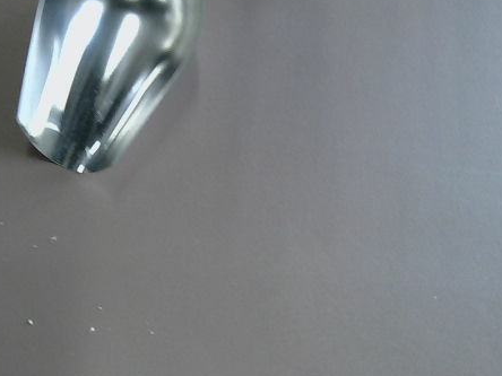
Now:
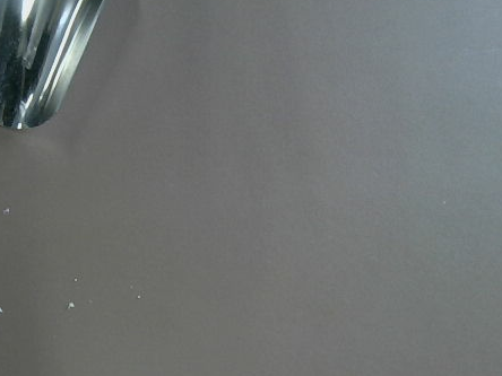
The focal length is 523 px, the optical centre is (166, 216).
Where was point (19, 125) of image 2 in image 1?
[80, 169]
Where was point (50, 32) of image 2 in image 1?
[122, 97]
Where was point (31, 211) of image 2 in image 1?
[75, 242]
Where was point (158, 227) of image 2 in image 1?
[181, 275]
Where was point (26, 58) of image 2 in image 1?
[100, 114]
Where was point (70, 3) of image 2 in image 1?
[143, 77]
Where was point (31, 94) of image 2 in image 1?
[97, 143]
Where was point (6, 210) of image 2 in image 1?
[53, 238]
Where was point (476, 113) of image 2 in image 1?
[475, 225]
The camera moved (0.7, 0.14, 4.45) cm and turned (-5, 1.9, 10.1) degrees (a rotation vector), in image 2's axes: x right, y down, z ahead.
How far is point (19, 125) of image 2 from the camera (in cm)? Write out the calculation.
Same point in image 1: (80, 169)
Lens distortion: small
Corrected for the turn = (80, 169) rotated by (5, -1.9, -10.1) degrees = (50, 140)
Disparity in x = 50 - 19 = 31 px
Pixels from centre = 50 - 166 = -116 px
Depth = (focal length · move right - pixels from centre · move ahead) / disparity = (523 · 0.7 - (-116) · 4.45) / 31 = (366.1 - (-516.2)) / 31 = 882.3 / 31 = 28.5 cm
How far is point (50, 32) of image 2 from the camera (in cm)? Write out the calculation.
Same point in image 1: (122, 97)
Lens distortion: small
Corrected for the turn = (122, 97) rotated by (5, -1.9, -10.1) degrees = (78, 59)
Disparity in x = 78 - 50 = 28 px
Pixels from centre = 78 - 166 = -88 px
Depth = (focal length · move right - pixels from centre · move ahead) / disparity = (523 · 0.7 - (-88) · 4.45) / 28 = (366.1 - (-391.6)) / 28 = 757.7 / 28 = 27.1 cm
